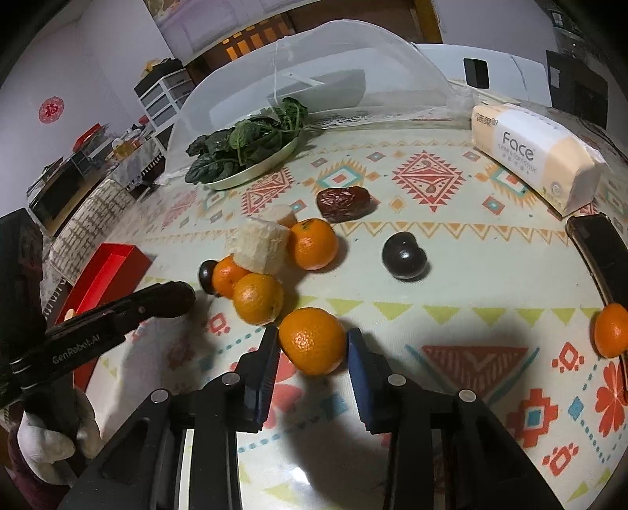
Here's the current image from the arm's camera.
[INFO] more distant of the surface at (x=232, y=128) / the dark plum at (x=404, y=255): The surface at (x=232, y=128)
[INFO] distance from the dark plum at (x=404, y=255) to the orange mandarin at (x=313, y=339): 7.0cm
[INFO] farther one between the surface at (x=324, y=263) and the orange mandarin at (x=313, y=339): The surface at (x=324, y=263)
